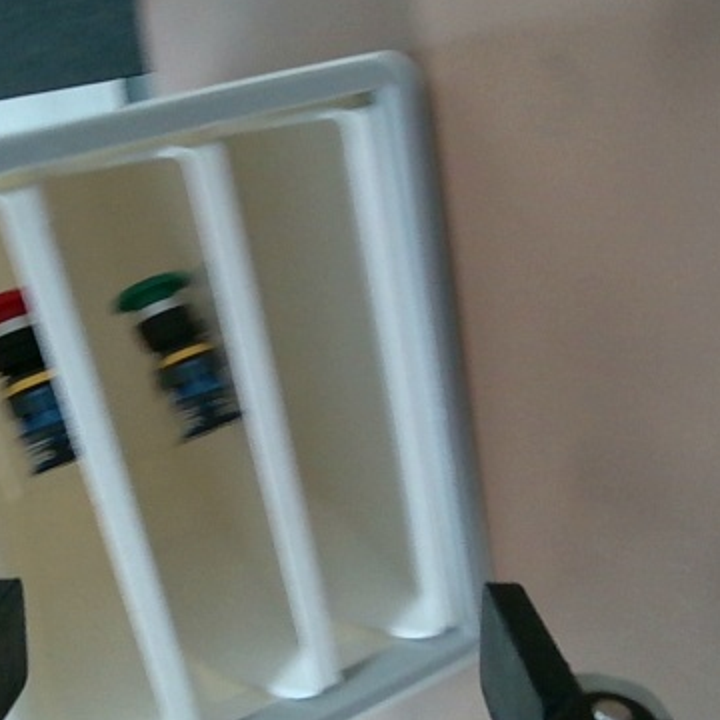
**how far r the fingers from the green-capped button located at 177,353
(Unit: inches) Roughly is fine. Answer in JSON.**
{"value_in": 8}

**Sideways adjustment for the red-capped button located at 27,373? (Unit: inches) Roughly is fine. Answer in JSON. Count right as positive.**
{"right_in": -4}

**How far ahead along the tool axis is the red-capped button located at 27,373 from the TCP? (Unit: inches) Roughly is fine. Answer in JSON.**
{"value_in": 6}

